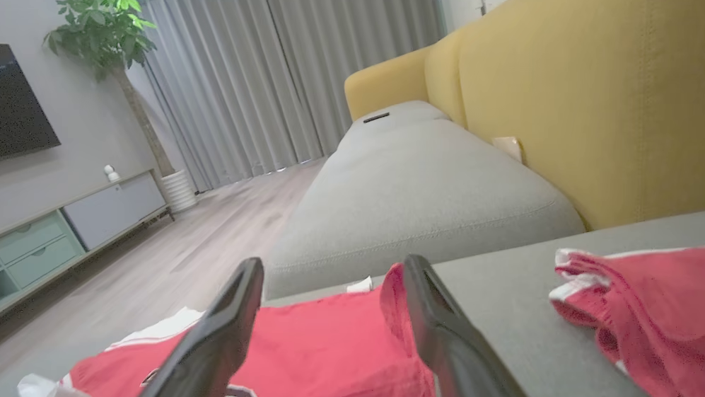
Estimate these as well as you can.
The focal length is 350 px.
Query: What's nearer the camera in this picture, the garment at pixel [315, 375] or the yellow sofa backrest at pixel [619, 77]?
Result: garment
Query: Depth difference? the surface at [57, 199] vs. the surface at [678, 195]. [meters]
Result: 1.90
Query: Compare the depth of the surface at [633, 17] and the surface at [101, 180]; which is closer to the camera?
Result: surface at [633, 17]
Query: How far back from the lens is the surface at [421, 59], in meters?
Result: 2.68
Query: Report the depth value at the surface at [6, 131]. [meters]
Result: 2.07
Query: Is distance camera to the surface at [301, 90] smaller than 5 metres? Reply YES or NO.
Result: YES
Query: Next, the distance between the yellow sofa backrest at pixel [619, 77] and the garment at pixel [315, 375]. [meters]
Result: 0.51
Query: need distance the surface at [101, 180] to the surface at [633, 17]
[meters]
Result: 3.39
